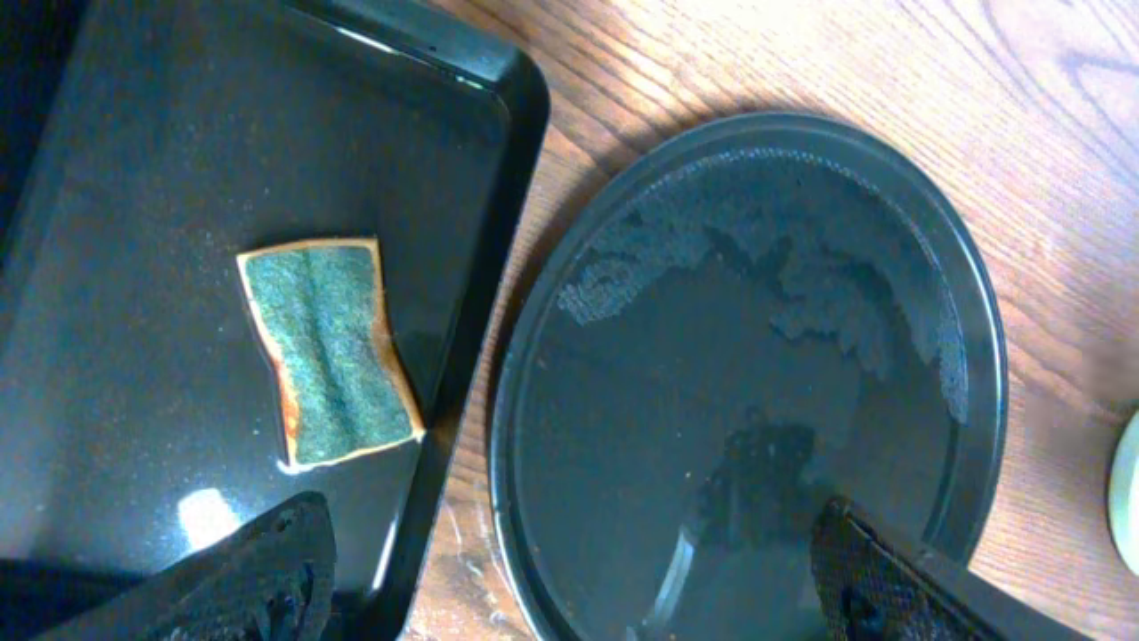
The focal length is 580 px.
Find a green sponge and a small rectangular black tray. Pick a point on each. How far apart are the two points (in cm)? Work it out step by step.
Green sponge: pixel (330, 351), depth ≈ 24.1 cm
Small rectangular black tray: pixel (125, 196), depth ≈ 22.9 cm
Difference across the image ≈ 10.0 cm
Depth difference = 24.1 - 22.9 = 1.2 cm
Total distance = √(difference across the image² + depth difference²) = √(10.0² + 1.2²) = 10.1 cm
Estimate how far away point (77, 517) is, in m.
0.23
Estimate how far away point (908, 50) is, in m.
0.38
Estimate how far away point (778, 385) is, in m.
0.35
